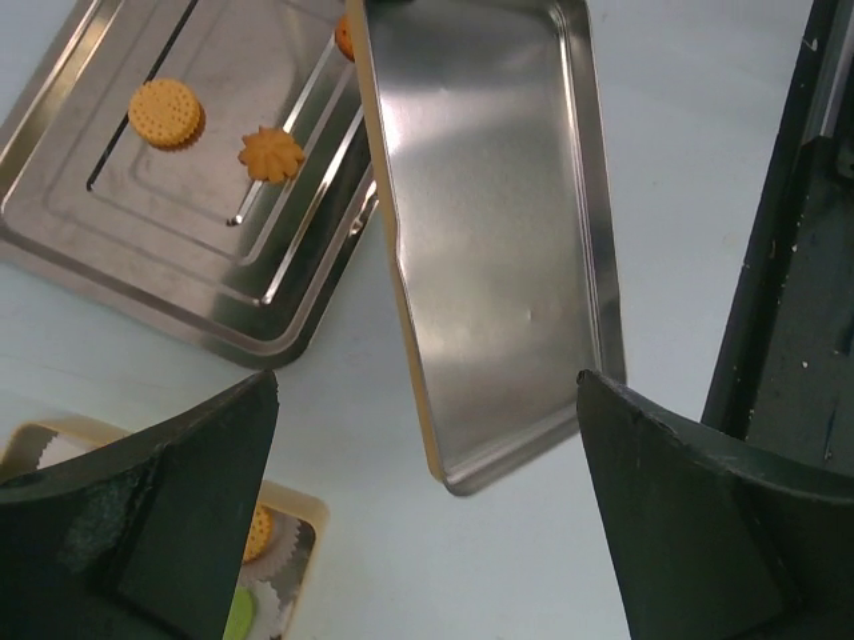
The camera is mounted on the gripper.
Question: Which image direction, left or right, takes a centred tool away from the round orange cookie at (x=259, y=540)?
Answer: Right.

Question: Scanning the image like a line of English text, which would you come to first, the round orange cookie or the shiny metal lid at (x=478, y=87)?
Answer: The round orange cookie.

